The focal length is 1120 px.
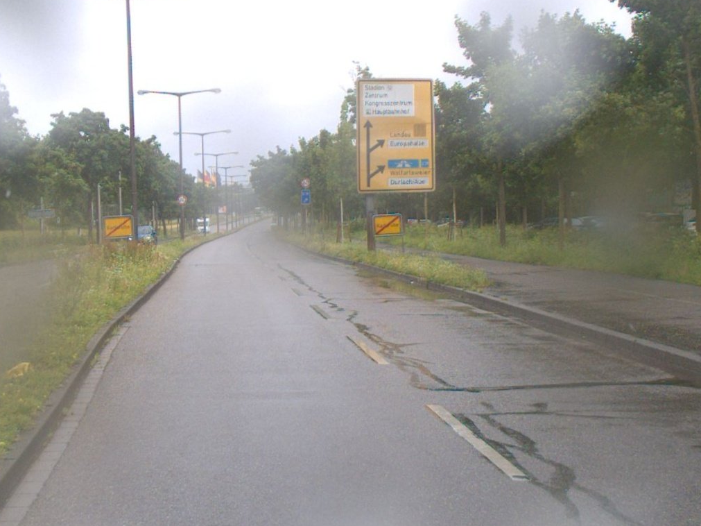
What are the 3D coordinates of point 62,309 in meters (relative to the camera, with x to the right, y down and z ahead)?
(-3.96, 0.62, 15.19)

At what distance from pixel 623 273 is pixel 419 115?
19716 mm

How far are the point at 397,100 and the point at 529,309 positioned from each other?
85.1ft

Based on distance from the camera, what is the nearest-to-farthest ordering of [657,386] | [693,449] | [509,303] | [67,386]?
[693,449], [67,386], [657,386], [509,303]

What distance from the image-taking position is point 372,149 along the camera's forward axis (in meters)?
43.9

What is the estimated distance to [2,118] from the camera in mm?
53422

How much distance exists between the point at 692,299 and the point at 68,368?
11.3 meters

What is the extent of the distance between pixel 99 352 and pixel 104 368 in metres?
1.06

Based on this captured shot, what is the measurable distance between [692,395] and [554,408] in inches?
55.3

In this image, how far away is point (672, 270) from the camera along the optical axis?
966 inches

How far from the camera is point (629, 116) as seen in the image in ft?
80.7

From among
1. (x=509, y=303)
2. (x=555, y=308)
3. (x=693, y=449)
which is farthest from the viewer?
(x=509, y=303)

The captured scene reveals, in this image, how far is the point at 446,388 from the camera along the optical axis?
34.3 ft

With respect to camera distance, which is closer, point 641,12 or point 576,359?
point 576,359

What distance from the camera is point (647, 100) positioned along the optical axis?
2493 cm

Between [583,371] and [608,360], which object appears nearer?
[583,371]

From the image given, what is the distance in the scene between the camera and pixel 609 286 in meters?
21.5

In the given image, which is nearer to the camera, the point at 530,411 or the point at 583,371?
the point at 530,411

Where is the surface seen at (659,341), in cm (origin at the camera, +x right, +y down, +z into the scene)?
(363, 88, 1362)

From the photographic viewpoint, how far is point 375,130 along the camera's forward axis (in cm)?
4397

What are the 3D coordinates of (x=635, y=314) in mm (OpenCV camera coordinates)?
(4045, 685, 16418)

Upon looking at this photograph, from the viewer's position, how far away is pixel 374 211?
128ft

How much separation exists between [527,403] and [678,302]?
8.81 metres
